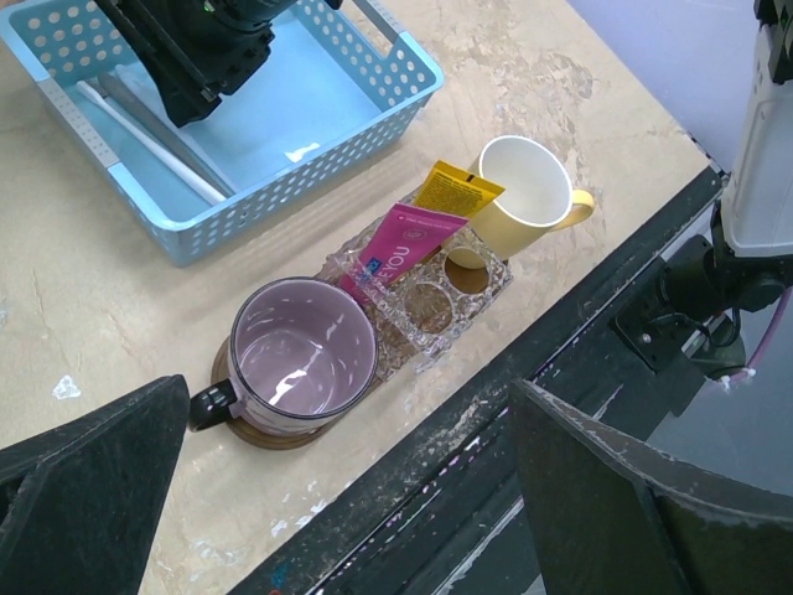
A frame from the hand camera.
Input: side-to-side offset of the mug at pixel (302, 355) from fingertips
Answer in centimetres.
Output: 4.4 left
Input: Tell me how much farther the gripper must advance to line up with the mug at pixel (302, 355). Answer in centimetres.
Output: 15.3
